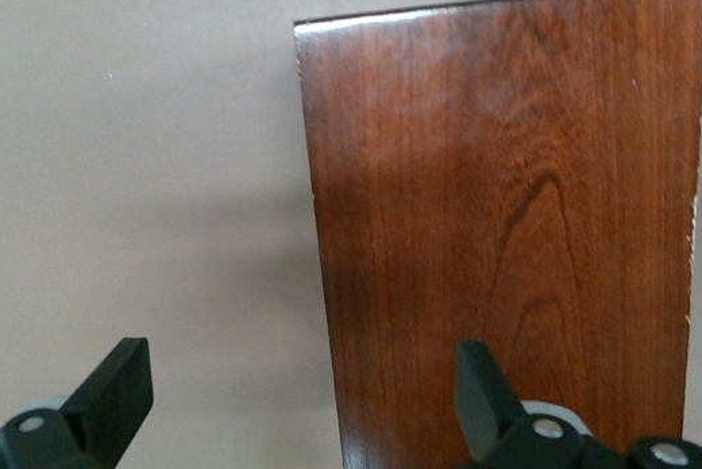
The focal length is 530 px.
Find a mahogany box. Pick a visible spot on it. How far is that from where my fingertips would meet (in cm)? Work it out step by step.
Where the fingertips would meet: pixel (266, 393), depth: about 16.4 cm
Mahogany box: pixel (512, 216), depth: about 35.3 cm
Ahead = object depth - fingertip depth = 35.3 - 16.4 = 18.9 cm
Right of the fingertips: about 15.4 cm
Down from the fingertips: about -4.8 cm
Distance = sqrt(ahead^2 + right^2 + down^2) = sqrt(18.9^2 + 15.4^2 + (-4.8)^2) = 24.8 cm
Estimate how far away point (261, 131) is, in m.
0.551
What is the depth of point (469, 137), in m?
0.341
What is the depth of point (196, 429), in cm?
63.1
